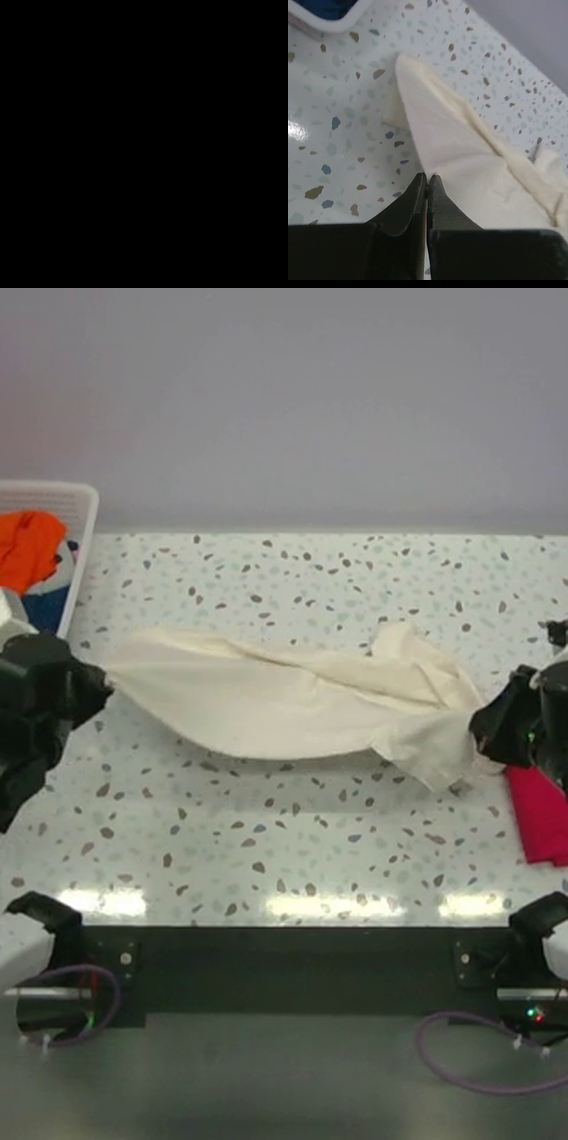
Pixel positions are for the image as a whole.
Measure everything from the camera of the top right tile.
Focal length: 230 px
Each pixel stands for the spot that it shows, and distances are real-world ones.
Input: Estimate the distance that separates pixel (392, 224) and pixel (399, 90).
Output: 35.2 cm
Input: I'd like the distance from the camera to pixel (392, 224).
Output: 7.3 cm
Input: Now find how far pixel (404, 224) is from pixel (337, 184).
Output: 31.3 cm
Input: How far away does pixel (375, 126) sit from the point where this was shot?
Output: 39.4 cm
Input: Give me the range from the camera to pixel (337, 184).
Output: 35.4 cm
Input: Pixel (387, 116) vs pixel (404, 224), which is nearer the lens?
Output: Pixel (404, 224)
